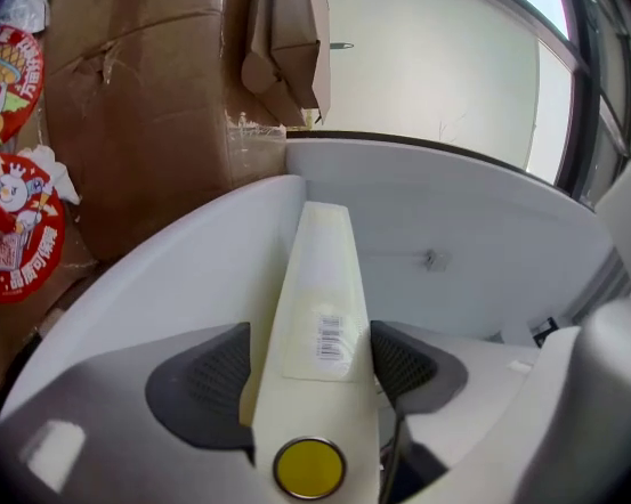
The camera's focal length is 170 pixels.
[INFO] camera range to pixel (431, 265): 58 cm
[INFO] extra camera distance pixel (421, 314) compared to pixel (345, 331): 73 cm
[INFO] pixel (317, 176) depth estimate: 42 cm
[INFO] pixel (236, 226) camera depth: 12 cm
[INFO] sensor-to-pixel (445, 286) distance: 67 cm
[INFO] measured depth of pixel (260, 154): 25 cm
